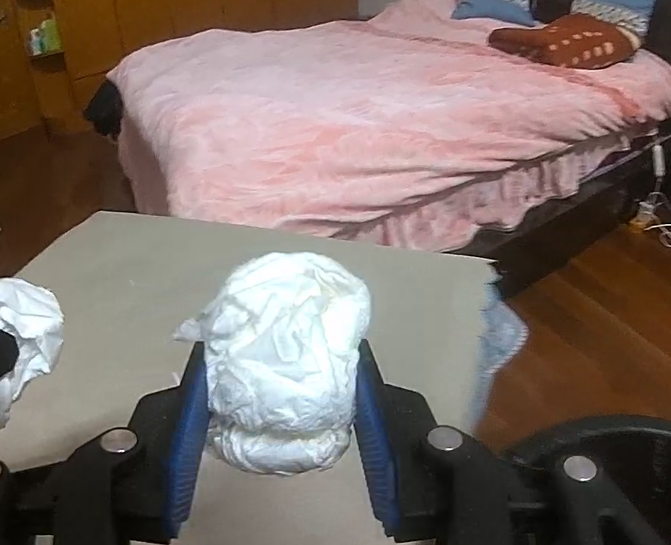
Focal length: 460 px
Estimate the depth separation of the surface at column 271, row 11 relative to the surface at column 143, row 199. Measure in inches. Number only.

68.7

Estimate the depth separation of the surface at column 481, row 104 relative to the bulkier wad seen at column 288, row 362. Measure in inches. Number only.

32.8

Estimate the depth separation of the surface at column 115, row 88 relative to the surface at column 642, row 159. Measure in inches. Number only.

12.6

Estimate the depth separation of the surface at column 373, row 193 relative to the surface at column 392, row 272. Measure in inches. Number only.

11.1

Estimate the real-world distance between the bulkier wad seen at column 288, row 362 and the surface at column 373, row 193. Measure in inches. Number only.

27.5

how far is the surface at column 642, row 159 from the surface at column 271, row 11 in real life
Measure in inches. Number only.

111.0

